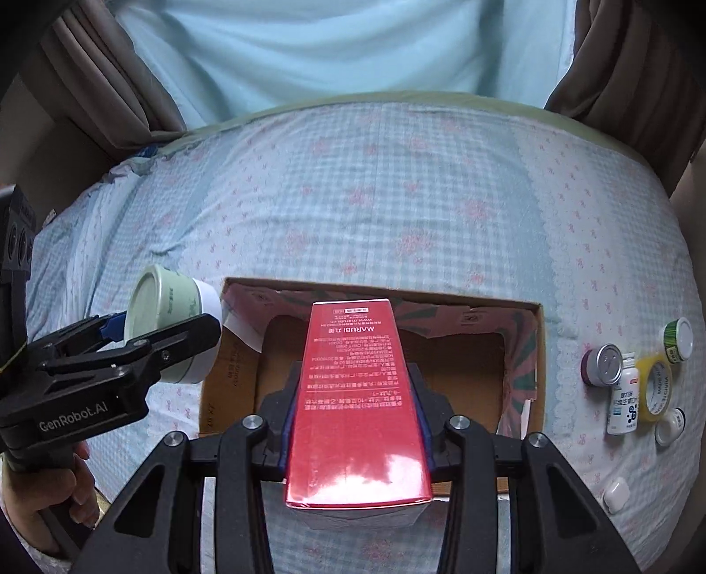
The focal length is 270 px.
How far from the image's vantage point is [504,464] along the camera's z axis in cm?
6.1

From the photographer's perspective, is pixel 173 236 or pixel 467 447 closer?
pixel 467 447

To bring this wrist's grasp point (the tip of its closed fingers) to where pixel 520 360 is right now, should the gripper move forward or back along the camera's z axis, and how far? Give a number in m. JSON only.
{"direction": "forward", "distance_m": 0.090}

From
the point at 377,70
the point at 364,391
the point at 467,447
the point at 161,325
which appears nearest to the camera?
the point at 467,447

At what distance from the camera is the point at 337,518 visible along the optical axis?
0.06 m

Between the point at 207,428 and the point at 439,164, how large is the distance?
462mm

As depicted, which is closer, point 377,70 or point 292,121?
point 292,121

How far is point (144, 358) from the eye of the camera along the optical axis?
0.287ft

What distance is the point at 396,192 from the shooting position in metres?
0.36

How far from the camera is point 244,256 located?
0.38 metres

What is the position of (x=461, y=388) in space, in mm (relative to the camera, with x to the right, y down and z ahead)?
(118, 94, 271)

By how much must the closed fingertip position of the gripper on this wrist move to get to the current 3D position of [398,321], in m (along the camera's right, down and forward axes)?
(0.045, -0.018, 0.146)

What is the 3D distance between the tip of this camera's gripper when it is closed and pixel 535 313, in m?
0.17

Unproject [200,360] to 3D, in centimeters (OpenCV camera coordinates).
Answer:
(-9.7, 3.6, 14.9)

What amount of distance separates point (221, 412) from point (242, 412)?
1.42 inches

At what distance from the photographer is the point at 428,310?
0.23 m

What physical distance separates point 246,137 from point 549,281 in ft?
2.06

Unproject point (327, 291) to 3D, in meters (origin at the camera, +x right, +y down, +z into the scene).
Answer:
(-0.023, -0.010, 0.242)

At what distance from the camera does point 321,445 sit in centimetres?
7.3

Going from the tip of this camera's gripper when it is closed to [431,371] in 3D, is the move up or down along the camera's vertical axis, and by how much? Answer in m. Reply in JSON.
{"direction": "down", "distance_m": 0.039}

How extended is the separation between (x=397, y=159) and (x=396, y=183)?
0.05 meters

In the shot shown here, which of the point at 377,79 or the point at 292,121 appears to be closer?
the point at 292,121

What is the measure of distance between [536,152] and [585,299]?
0.27 meters

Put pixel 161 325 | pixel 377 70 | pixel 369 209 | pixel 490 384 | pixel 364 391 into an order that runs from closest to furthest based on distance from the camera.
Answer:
pixel 364 391 < pixel 161 325 < pixel 490 384 < pixel 369 209 < pixel 377 70

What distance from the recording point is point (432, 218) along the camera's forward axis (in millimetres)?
340

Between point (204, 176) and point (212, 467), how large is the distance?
0.60m

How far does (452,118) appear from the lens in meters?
0.39
